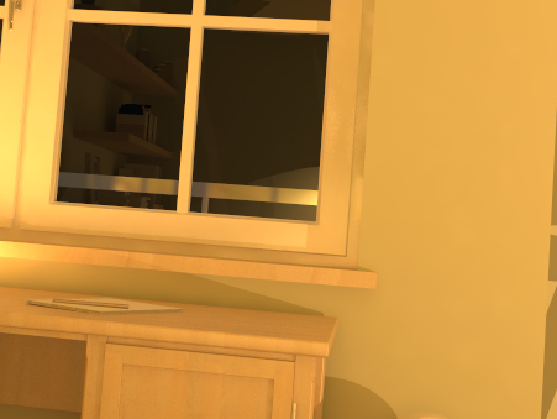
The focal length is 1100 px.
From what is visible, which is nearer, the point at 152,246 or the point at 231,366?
the point at 231,366

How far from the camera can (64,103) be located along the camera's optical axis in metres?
3.03

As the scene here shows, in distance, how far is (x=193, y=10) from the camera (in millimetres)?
2990

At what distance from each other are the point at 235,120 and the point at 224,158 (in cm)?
11

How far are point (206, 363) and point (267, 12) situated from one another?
121 centimetres

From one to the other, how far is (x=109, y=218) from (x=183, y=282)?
309 millimetres

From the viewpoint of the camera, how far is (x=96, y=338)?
2.15 m

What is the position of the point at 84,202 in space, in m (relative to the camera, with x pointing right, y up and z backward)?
(-0.54, 0.02, -3.01)

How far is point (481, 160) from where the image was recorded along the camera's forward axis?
2.78 m

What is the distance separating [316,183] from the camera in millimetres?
2966

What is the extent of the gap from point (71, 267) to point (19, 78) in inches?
22.5

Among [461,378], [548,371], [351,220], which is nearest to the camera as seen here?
[461,378]

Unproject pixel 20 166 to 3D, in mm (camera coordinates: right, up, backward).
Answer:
(-724, 120, -3025)

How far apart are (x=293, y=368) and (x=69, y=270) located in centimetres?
95

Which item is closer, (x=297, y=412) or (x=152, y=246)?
(x=297, y=412)

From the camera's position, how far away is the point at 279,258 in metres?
2.96

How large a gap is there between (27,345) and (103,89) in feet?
2.42

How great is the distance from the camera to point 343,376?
2795 millimetres

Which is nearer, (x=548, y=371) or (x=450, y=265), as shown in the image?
(x=450, y=265)

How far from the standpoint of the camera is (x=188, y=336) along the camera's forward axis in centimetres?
212

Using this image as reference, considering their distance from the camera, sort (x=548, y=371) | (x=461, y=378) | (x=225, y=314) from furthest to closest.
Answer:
(x=548, y=371), (x=461, y=378), (x=225, y=314)

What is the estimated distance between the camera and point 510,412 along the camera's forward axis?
2.76 meters

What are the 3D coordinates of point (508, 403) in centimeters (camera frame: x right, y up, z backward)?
(55, -47, -276)
